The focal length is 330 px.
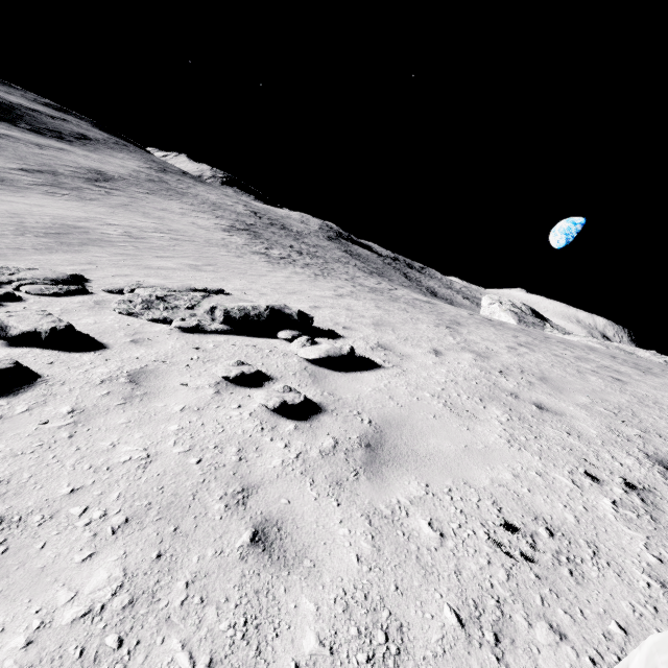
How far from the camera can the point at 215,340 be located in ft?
18.5

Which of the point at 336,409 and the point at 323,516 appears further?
the point at 336,409

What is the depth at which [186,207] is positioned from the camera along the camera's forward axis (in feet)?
151

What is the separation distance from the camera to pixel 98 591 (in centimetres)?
168

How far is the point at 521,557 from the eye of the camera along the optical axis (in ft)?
7.13

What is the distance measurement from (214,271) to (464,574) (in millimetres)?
13749

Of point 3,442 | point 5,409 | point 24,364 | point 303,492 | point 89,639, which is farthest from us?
point 24,364

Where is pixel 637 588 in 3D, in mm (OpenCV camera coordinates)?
(1878, 1574, 2068)

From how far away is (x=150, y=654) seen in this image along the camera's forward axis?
1.45 m

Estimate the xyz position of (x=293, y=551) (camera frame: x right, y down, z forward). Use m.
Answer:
(-0.24, 1.31, 2.01)

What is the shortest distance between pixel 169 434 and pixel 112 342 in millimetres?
2770

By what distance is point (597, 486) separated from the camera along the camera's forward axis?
3.03 m

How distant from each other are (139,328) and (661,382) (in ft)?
37.3

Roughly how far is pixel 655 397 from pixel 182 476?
8.10m

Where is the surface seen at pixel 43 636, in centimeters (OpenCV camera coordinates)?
(-129, 134, 148)

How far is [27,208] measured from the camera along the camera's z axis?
2075 centimetres

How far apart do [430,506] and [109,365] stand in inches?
158

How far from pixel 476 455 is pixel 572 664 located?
5.62ft

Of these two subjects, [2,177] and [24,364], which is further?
[2,177]

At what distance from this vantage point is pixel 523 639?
5.56ft

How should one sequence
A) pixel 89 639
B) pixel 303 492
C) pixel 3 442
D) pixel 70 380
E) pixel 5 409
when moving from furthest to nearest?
pixel 70 380 > pixel 5 409 > pixel 3 442 > pixel 303 492 > pixel 89 639

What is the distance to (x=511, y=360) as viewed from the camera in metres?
7.12
